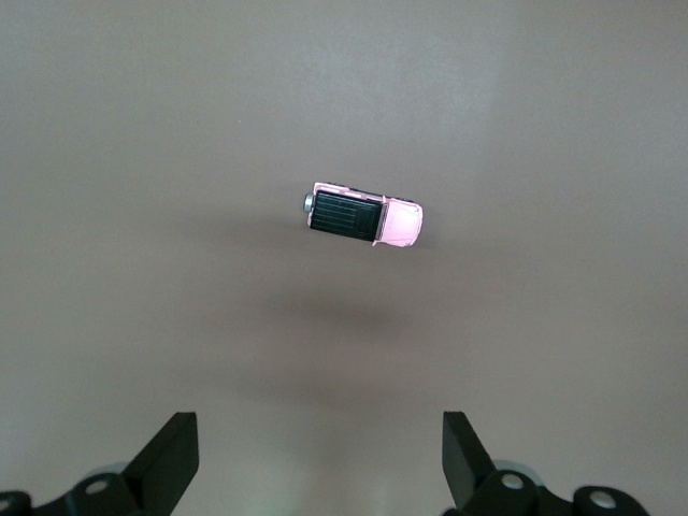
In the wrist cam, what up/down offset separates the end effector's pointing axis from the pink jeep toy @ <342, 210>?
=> The pink jeep toy @ <342, 210> is 93 mm up.
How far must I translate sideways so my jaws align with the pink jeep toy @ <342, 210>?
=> 5 mm right.
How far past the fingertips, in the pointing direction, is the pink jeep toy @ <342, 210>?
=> About 280 mm, forward only.
